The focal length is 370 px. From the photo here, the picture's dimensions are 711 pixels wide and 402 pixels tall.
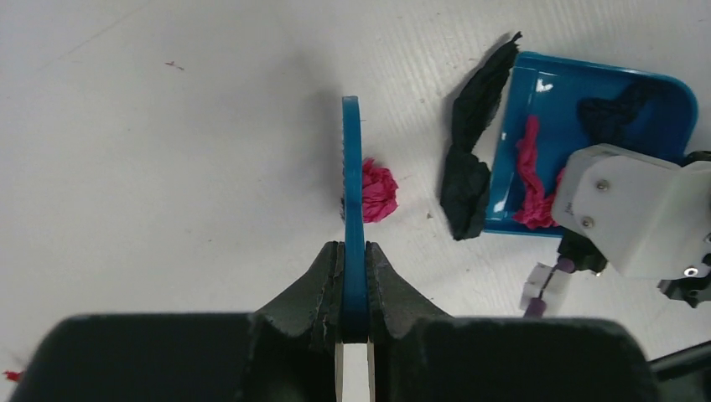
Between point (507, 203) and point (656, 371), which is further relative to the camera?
point (656, 371)

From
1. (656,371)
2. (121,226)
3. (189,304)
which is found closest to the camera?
(121,226)

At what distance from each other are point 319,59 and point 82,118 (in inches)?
6.64

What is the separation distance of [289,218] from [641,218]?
0.703ft

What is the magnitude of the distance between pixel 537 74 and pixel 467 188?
88 millimetres

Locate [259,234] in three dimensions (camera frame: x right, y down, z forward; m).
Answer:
(-0.083, 0.023, 0.281)

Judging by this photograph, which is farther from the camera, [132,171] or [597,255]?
[132,171]

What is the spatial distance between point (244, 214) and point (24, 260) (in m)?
0.18

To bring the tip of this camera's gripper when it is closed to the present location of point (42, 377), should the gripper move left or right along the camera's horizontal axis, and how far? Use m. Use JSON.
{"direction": "left", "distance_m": 0.026}

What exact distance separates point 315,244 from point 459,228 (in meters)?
0.11

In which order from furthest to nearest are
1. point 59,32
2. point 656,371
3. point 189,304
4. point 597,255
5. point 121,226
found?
point 656,371 > point 189,304 > point 121,226 > point 59,32 > point 597,255

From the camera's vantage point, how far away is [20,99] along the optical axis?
238mm

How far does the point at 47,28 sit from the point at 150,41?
0.206 feet

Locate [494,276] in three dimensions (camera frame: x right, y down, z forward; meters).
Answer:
(0.106, 0.061, 0.303)

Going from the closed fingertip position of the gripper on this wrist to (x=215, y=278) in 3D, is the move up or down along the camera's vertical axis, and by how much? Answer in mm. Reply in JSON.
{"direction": "down", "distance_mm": 42}

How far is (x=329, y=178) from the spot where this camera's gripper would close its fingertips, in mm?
126

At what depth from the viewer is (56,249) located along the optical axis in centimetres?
28.0

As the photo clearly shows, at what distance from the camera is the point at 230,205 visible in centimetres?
27.2

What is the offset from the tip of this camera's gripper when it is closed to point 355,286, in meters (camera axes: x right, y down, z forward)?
(-0.002, 0.006, -0.042)

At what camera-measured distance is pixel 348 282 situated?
0.11 metres

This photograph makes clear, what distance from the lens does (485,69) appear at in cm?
23.8

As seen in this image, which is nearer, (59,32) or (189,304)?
(59,32)

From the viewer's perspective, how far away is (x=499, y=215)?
0.28 metres

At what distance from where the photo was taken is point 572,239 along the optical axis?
7.32 inches

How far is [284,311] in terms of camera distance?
7.8cm

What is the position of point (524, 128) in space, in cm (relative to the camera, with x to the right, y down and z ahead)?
(11.1, -5.3, 25.7)

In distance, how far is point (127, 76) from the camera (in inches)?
9.27
